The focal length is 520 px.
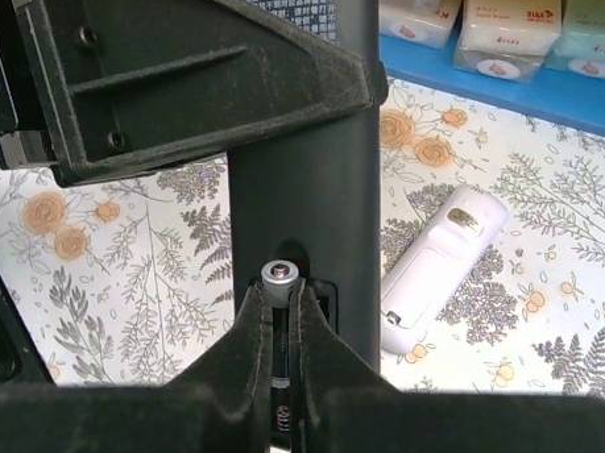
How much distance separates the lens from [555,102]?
0.431 metres

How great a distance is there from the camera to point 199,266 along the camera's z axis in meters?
0.406

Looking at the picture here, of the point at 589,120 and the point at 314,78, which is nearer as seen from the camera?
the point at 314,78

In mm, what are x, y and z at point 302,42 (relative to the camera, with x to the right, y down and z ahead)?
(0, -48, 134)

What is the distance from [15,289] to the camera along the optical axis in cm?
40.8

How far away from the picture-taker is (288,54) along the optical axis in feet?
0.447

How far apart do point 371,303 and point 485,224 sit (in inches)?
10.20

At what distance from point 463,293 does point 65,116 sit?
1.048 ft

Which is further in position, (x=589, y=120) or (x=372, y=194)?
(x=589, y=120)

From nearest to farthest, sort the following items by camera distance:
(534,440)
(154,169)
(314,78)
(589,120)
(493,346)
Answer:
1. (534,440)
2. (314,78)
3. (154,169)
4. (493,346)
5. (589,120)

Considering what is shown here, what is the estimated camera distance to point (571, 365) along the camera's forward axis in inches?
14.28

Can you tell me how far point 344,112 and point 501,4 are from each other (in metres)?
0.332

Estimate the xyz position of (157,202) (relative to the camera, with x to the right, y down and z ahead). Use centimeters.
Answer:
(-12.1, -2.0, 43.0)

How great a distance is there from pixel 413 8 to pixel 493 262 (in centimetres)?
21.8

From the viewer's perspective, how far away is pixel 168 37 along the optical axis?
0.467ft

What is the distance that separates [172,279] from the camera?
40.3 centimetres

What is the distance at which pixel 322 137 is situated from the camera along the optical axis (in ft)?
0.468

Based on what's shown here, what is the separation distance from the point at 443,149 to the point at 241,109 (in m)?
0.323

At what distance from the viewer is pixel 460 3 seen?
0.439 m

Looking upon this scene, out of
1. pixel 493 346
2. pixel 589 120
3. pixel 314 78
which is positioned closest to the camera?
pixel 314 78

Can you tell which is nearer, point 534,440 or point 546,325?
point 534,440

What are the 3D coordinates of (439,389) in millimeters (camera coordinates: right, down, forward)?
(96, 114, 362)

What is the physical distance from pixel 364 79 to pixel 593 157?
1.192ft
